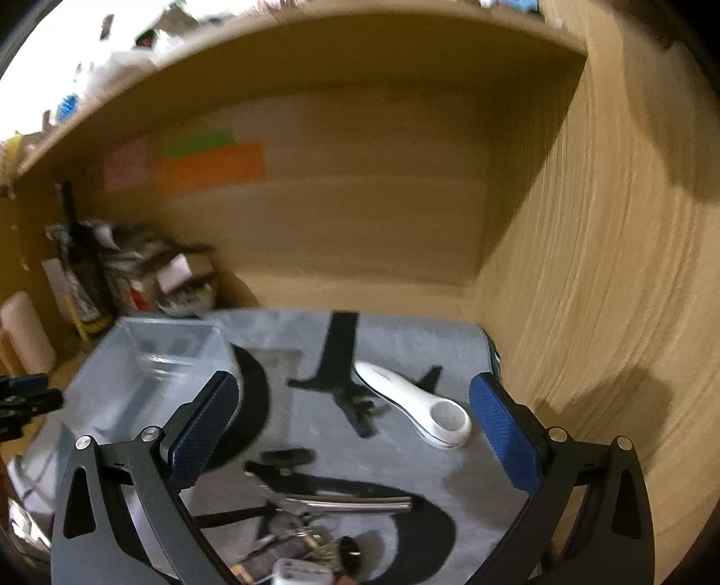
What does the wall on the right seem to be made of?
Wood with a light grain

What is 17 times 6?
102

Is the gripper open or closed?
The gripper is open.

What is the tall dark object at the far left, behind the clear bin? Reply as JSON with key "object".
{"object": "bottle"}

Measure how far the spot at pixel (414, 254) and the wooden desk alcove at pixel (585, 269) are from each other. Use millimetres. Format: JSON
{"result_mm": 261}

